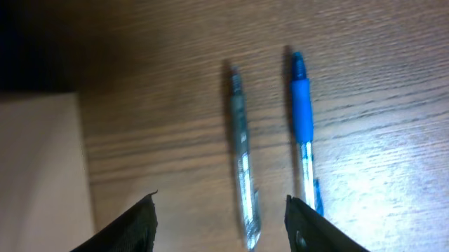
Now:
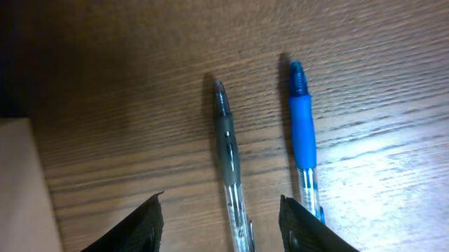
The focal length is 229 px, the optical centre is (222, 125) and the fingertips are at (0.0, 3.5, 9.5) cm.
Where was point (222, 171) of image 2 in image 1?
[234, 145]
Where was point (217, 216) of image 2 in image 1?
[228, 185]
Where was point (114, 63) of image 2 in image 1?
[149, 50]
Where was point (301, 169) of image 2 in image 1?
[300, 143]
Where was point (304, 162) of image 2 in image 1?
[302, 139]
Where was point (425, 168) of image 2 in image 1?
[406, 147]
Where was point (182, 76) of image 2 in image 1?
[204, 62]
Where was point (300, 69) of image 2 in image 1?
[300, 58]
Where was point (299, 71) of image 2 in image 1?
[299, 59]
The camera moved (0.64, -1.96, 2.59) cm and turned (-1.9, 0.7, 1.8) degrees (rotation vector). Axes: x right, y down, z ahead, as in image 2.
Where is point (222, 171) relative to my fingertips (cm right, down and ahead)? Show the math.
In image 1: (234, 145)
Lens distortion: small
Corrected for the turn = (234, 145) rotated by (1.9, -0.7, -1.8) degrees = (232, 137)
Shift in y = 137 - 171 = -34 px
Pixels from centre = 137 - 125 = 12 px
Depth = (focal length * move down - pixels from centre * move ahead) / shift = (229 * (-1.96) - 12 * 2.59) / (-34) = (-448.84 - 31.08) / (-34) = -479.92 / (-34) = 14.1 cm
Right of the camera = (x - centre x) * depth / focal length = (222 - 222) * 14.1 / 229 = 0.0 cm
Down from the camera = (y - centre y) * depth / focal length = (171 - 125) * 14.1 / 229 = 2.8 cm
From the fingertips = (right, down, depth) - fingertips = (0.0, 2.8, 14.1) - (0.0, 3.5, 9.5) = (0.0, -0.7, 4.6) cm
Between the fingers? no
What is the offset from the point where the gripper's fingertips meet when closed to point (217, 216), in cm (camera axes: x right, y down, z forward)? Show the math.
In image 1: (228, 185)
Lens distortion: small
Corrected for the turn = (228, 185) rotated by (1.9, -0.7, -1.8) degrees = (227, 177)
Shift in y = 177 - 216 = -39 px
Pixels from centre = 177 - 125 = 52 px
Depth = (focal length * move down - pixels from centre * move ahead) / shift = (229 * (-1.96) - 52 * 2.59) / (-39) = (-448.84 - 134.68) / (-39) = -583.52 / (-39) = 15.0 cm
Right of the camera = (x - centre x) * depth / focal length = (217 - 222) * 15.0 / 229 = -0.3 cm
Down from the camera = (y - centre y) * depth / focal length = (216 - 125) * 15.0 / 229 = 6.0 cm
From the fingertips = (right, down, depth) - fingertips = (-0.3, 6.0, 15.0) - (0.0, 3.5, 9.5) = (-0.3, 2.5, 5.5) cm
Between the fingers? no
